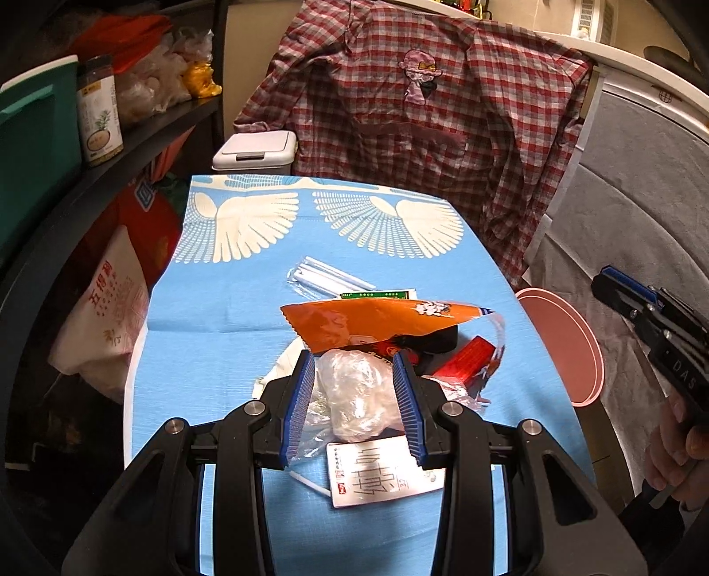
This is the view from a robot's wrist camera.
the red wrapper at column 465, row 368 camera distance (inches) = 9
camera range to the plaid shirt at column 421, row 111 (inches) = 23
the white printed slip at column 381, row 479 depth from viewpoint (inches) = 6
the blue cloth-covered table at column 213, row 310 or the orange snack bag at column 368, row 319 farther away = blue cloth-covered table
point column 165, row 185 depth from viewpoint (inches) = 20
the white lidded bin at column 257, row 151 or point column 150, row 407 nearer camera = point column 150, row 407
point column 192, row 182 depth (inches) = 14
more remote of point column 533, row 97 and point column 298, row 83 = point column 298, row 83
